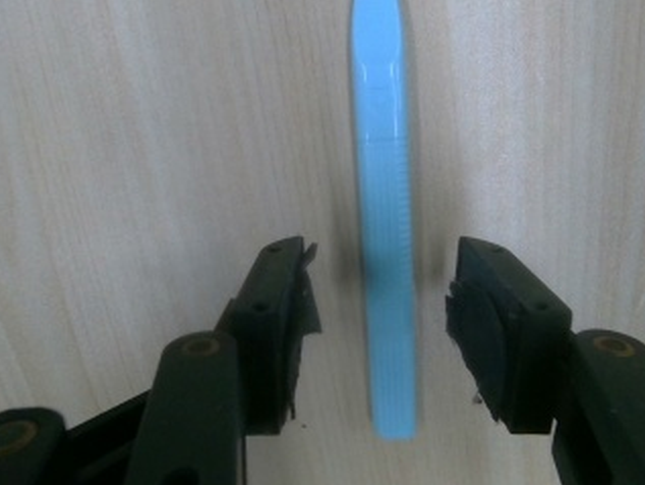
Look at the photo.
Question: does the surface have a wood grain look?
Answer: yes, light wood grain

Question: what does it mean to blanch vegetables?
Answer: boil briefly, then cool in ice water

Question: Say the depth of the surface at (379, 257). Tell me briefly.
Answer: The z-distance from the camera to the surface at (379, 257) is 12.1 centimetres.

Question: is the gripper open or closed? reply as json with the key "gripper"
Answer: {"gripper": "open"}

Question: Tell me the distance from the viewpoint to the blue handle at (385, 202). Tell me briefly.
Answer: In camera coordinates, the blue handle at (385, 202) has a depth of 11.7 centimetres.

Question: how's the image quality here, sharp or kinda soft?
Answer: a bit soft and grainy

